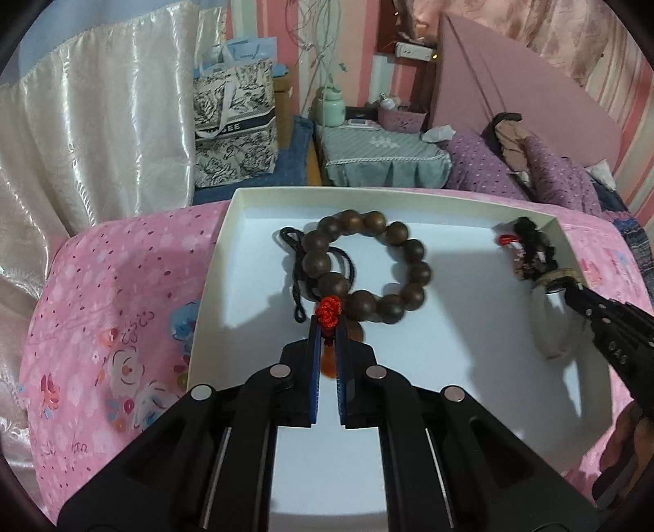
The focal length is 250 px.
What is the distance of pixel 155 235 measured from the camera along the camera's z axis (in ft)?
0.65

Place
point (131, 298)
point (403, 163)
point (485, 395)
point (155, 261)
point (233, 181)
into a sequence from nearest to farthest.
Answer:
point (485, 395) < point (131, 298) < point (155, 261) < point (233, 181) < point (403, 163)

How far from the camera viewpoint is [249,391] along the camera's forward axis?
6.2cm

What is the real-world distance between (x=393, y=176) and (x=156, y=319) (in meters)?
0.84

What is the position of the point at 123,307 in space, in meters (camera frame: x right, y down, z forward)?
(-0.163, 0.038, 0.153)

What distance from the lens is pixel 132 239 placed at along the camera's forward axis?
0.20m

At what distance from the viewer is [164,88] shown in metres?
0.30

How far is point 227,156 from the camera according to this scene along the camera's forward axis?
0.60 meters

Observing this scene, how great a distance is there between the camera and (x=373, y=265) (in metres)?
0.19

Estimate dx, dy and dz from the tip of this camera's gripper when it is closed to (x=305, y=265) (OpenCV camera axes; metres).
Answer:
(-0.013, -0.032, 0.029)

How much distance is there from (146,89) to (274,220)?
379 mm

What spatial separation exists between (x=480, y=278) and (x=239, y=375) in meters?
0.20

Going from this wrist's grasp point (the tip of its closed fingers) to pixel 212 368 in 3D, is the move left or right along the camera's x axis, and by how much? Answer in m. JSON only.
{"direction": "left", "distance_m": 0.068}

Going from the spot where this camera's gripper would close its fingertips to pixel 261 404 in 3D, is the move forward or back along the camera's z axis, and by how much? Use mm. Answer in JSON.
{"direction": "back", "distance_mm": 73}

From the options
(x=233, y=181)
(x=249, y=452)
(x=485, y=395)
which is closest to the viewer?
(x=249, y=452)

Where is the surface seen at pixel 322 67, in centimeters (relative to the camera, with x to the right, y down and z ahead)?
(-1.3, -74.2, 76.4)

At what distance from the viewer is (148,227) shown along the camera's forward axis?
205 mm

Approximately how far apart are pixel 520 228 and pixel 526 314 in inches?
3.19

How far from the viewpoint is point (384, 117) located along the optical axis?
0.89 m

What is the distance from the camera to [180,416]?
0.05 metres

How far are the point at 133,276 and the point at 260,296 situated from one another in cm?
11.9

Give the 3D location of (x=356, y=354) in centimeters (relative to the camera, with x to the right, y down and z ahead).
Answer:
(1.1, 3.4, 8.7)

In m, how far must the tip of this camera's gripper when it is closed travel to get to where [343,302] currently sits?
0.02

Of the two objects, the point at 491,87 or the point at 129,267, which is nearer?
the point at 129,267

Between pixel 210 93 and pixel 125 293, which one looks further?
pixel 210 93

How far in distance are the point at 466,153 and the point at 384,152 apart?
1.047 feet

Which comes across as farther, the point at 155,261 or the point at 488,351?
the point at 155,261
